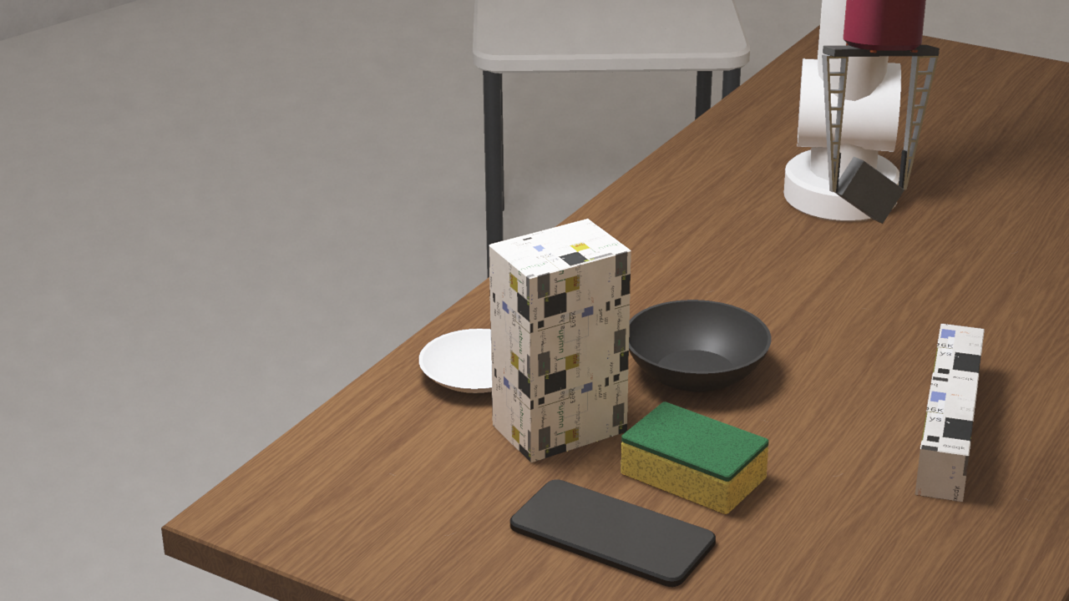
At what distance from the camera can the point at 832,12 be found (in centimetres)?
175.4

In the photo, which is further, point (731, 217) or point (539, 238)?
point (731, 217)

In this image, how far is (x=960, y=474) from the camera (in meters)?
1.406

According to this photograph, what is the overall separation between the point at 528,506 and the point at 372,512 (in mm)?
123

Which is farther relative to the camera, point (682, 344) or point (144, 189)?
point (144, 189)

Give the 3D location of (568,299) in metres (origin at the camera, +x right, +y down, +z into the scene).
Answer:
(0.027, -0.001, 1.415)

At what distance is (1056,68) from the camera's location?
87.52 inches

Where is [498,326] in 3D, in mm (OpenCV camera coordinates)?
(-30, 21, 1459)

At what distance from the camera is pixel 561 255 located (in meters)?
1.418

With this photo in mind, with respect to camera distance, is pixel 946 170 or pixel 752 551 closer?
pixel 752 551

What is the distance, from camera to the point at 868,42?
1.297m

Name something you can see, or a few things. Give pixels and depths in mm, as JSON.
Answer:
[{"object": "phone", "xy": [614, 532], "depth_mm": 1372}, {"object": "block", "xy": [868, 189], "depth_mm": 1342}]

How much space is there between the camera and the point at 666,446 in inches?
55.97

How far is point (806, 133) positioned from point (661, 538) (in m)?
0.609

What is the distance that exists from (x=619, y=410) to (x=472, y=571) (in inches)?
8.68

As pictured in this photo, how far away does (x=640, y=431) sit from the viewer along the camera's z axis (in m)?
1.441

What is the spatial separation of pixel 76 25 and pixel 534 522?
3.178 meters

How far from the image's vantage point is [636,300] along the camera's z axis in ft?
5.608
